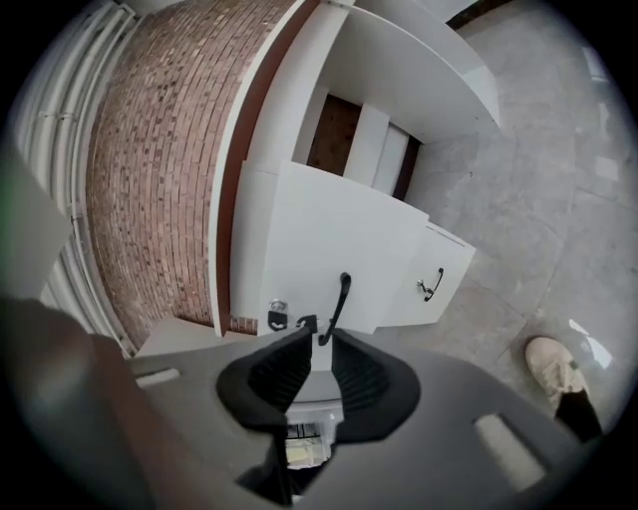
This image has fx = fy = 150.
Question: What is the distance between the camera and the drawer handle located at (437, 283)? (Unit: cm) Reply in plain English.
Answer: Maybe 41cm.

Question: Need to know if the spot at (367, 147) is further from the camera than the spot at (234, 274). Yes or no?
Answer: Yes

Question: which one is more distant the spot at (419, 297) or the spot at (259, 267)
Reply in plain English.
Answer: The spot at (419, 297), by depth.

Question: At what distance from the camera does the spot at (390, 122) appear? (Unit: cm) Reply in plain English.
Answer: Roughly 62cm from the viewpoint.

